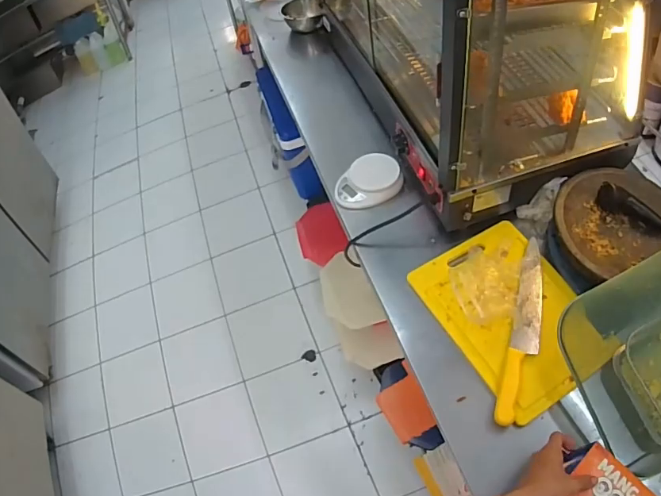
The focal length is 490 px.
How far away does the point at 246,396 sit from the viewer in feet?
5.609

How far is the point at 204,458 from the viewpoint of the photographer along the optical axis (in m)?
1.558

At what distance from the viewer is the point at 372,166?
105.2cm

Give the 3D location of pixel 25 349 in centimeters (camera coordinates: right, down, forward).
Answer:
(-117.7, 37.6, 156.7)

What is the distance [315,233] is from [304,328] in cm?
38.1

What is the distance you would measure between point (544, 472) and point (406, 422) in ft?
2.674

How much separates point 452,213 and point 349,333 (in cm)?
71.8

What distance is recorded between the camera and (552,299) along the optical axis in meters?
0.804

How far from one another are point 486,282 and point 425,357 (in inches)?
6.69

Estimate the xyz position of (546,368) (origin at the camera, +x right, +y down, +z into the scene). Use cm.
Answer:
(35.8, 20.0, 73.5)

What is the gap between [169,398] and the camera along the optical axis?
1738 mm

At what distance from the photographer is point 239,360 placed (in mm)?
1799

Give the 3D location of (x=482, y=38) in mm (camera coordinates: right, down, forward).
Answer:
(230, -329, 682)

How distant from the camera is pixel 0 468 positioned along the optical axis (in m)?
1.113

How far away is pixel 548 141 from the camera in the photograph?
893 mm

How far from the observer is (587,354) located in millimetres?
737
